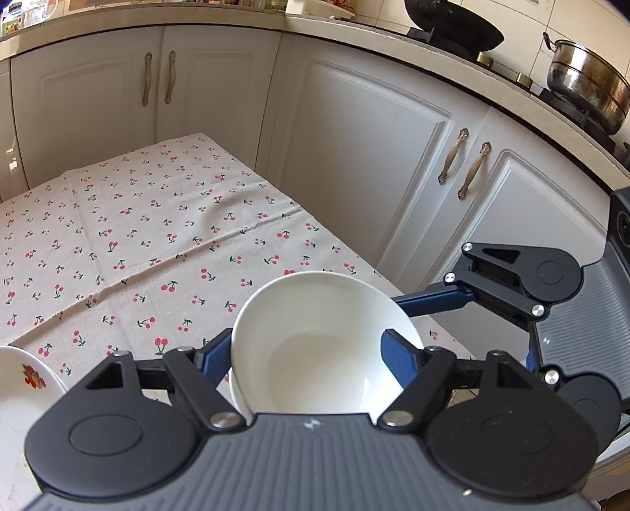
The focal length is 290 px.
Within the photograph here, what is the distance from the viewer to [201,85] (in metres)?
0.65

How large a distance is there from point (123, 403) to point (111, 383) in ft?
0.09

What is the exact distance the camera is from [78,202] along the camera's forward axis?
31.1 cm

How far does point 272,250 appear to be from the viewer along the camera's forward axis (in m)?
0.34

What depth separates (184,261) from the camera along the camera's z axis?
0.966ft

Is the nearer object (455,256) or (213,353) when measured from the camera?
(213,353)

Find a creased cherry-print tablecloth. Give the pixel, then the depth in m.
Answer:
(157, 235), 0.312 m

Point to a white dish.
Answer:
[23, 377]

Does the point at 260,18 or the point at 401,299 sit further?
the point at 260,18

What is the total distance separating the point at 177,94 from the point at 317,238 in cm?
60.0

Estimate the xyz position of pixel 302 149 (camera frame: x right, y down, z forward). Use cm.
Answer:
(-3.1, -35.1, 85.2)

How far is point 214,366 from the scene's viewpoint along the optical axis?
0.11 m

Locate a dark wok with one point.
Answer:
(452,28)

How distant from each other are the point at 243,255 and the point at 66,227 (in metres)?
0.25

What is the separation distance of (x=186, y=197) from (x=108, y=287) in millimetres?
176

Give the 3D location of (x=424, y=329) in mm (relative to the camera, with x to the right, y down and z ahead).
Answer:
(124, 72, 304)

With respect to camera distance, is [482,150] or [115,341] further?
[482,150]

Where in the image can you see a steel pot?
[586, 82]

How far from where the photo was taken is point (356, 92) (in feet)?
2.10

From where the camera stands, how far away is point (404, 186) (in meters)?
0.68

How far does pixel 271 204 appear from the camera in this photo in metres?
0.40
